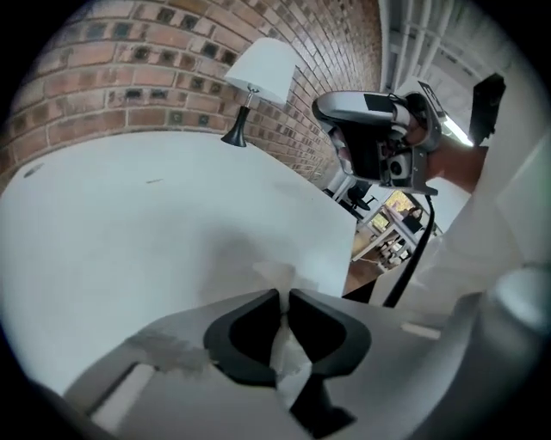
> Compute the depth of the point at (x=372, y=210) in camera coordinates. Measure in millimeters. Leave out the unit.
2768
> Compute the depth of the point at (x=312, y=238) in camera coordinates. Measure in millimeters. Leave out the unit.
202
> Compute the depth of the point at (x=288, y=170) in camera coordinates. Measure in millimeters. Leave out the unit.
434
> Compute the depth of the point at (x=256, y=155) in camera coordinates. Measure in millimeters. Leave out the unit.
399
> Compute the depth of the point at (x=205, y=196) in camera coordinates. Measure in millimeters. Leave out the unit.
164
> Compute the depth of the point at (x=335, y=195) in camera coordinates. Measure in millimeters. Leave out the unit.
3040
